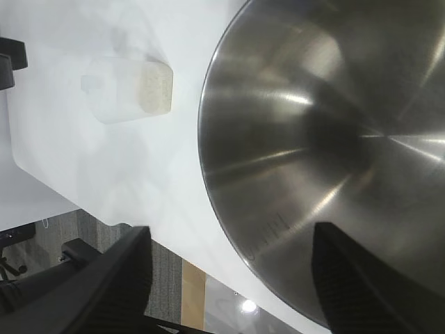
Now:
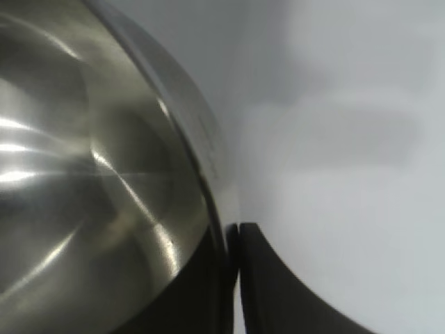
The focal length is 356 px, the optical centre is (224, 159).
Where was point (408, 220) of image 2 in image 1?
out of view
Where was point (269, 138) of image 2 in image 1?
out of view
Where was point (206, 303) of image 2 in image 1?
on the gripper
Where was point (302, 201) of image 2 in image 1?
out of view
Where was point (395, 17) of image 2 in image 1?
out of view
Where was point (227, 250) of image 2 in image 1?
on the gripper
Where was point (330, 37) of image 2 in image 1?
out of view
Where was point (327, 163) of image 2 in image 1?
out of view
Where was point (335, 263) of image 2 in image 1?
out of view
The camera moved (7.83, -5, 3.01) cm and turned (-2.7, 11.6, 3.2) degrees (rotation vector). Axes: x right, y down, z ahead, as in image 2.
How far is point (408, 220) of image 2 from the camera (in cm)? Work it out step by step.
Match in image 1: out of view, so can't triangulate
Estimated depth ≈ 17.2 cm
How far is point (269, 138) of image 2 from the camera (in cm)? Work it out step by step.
Match in image 1: out of view, so can't triangulate
Estimated depth ≈ 19.5 cm
